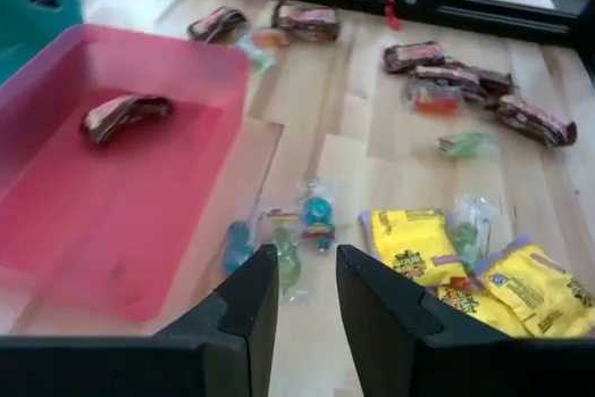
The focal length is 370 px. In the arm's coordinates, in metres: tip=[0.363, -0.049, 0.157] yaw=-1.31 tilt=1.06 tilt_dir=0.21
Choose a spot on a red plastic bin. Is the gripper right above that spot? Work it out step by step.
Red plastic bin: at (52, 216)
Spot straight below the gripper: (269, 391)
Gap right in the picture ≈ -0.181 m
Gap up in the picture ≈ 0.128 m
Picture right, in the arm's axes = (cos(yaw), sin(yaw)) = (cos(-1.31), sin(-1.31)) = (0.258, -0.966)
Picture up, in the arm's axes = (-sin(yaw), cos(yaw)) = (0.966, 0.258)
Move = gap right · picture right + gap up · picture up = -0.181 · (0.258, -0.966) + 0.128 · (0.966, 0.258) = (0.077, 0.208) m
Goal = tip + move = (0.363, -0.049) + (0.077, 0.208) = (0.440, 0.159) m
Distance to move = √(0.077² + 0.208²) = 0.222 m
Lined up (within 0.02 m)? 0.222 ≥ 0.02, so no
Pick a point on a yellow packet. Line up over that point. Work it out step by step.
Yellow packet: at (558, 309)
Spot straight below the gripper: (269, 391)
Gap right in the picture ≈ 0.203 m
Gap up in the picture ≈ 0.049 m
Picture right, in the arm's axes = (cos(yaw), sin(yaw)) = (cos(-1.31), sin(-1.31)) = (0.258, -0.966)
Picture up, in the arm's axes = (-sin(yaw), cos(yaw)) = (0.966, 0.258)
Move = gap right · picture right + gap up · picture up = 0.203 · (0.258, -0.966) + 0.049 · (0.966, 0.258) = (0.100, -0.183) m
Goal = tip + move = (0.363, -0.049) + (0.100, -0.183) = (0.463, -0.232) m
Distance to move = √(0.100² + (-0.183)²) = 0.209 m
Lined up before the move (within 0.02 m)? 0.209 ≥ 0.02, so no
